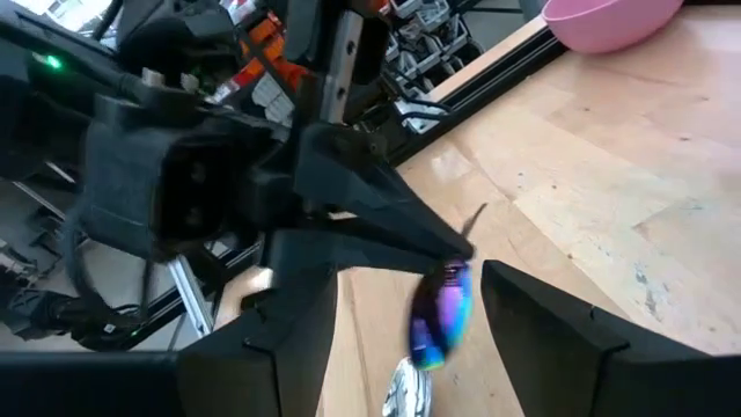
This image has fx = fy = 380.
To bring the tool in line with the pink bowl @ column 598, row 27, nudge it right.
Counting only the direction the gripper points, the pink bowl @ column 598, row 27 is ahead of the jaw tips by 36.0 centimeters.
To aim directly at the pink bowl @ column 598, row 27, the end effector must shift, in its own camera frame, up.
